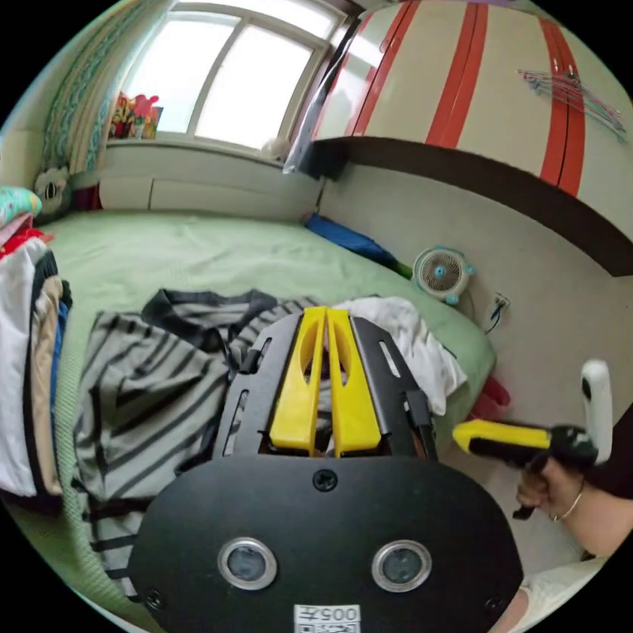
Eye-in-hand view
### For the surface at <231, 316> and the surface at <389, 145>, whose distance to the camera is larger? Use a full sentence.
Between the surface at <231, 316> and the surface at <389, 145>, the object deeper in the scene is the surface at <389, 145>.

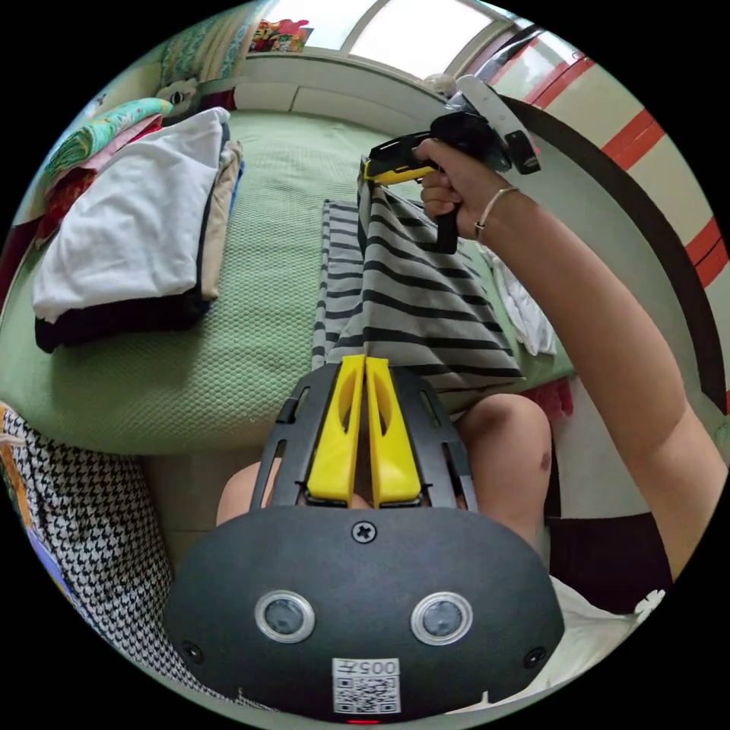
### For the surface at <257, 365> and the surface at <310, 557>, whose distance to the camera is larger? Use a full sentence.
Between the surface at <257, 365> and the surface at <310, 557>, the object deeper in the scene is the surface at <257, 365>.

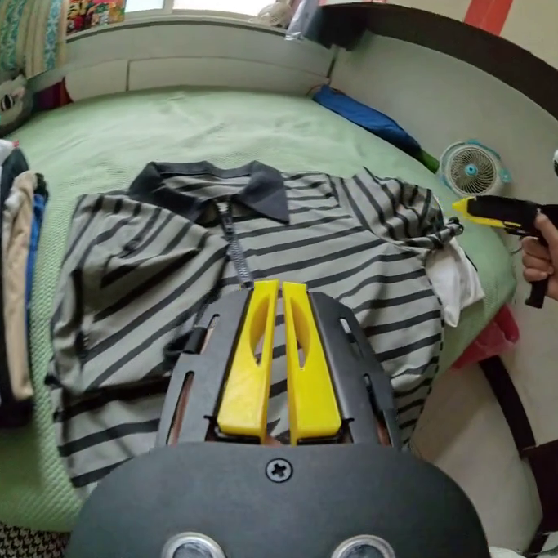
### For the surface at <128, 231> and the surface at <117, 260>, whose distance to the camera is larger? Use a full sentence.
Between the surface at <128, 231> and the surface at <117, 260>, the object deeper in the scene is the surface at <128, 231>.

